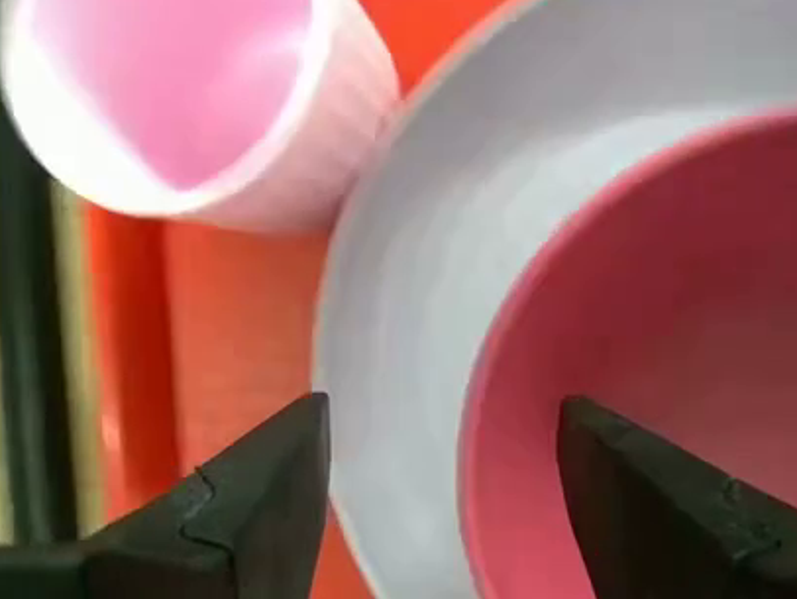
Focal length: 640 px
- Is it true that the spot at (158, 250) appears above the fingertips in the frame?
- yes
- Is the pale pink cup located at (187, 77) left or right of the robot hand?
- left
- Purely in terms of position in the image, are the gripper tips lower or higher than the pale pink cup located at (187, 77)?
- lower
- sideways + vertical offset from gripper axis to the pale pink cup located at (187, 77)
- left 8.1 cm, up 5.9 cm
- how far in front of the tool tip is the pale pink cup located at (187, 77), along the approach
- approximately 13.4 cm
